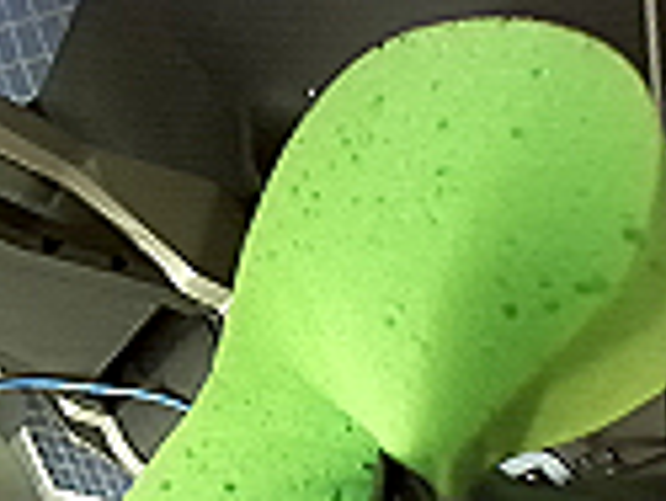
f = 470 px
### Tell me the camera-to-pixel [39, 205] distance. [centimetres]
25

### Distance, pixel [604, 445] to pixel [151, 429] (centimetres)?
27

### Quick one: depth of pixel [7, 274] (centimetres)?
23

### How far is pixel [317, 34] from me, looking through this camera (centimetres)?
27

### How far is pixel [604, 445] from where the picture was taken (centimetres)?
25

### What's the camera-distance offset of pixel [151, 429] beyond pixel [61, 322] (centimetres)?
4

